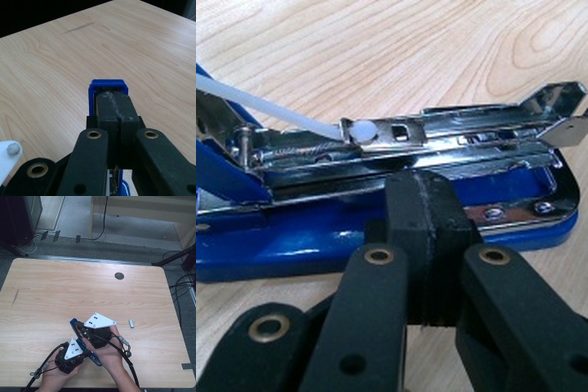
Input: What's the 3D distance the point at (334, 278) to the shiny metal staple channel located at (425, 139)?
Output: ~5.1 cm
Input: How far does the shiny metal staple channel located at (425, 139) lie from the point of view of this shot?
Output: ~10.4 cm
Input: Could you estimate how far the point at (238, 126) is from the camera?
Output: ~9.9 cm
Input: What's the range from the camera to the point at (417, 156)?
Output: ~10.1 cm
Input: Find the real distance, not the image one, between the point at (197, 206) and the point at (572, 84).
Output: ~11.8 cm
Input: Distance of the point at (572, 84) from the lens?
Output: ~11.1 cm
